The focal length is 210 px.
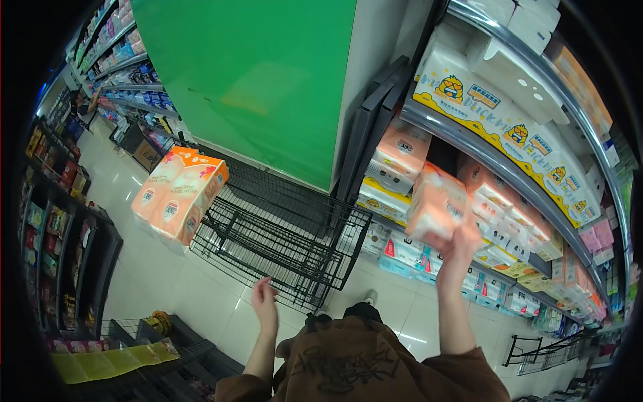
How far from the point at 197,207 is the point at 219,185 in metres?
0.136

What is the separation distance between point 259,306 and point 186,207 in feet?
1.213

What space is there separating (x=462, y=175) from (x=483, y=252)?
48.0 cm

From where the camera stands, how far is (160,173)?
1.852ft

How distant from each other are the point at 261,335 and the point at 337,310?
1115mm

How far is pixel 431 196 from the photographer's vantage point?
402mm

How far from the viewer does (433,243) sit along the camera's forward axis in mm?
371

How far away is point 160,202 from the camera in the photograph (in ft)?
1.644

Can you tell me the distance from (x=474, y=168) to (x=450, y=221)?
37.8cm

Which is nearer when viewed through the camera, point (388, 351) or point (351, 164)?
point (388, 351)

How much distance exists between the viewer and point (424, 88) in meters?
0.370

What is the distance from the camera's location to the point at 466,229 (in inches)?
13.90

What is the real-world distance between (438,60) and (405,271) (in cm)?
129.7

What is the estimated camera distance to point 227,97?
823mm

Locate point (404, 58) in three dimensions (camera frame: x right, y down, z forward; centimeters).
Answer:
(28.7, -62.2, 60.0)

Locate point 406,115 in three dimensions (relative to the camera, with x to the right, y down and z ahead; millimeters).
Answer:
(177, -237, 422)

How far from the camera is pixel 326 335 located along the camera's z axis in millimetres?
455

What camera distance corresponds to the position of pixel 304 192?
2.812 ft

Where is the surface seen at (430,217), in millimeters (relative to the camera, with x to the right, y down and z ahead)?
(180, 4, 347)
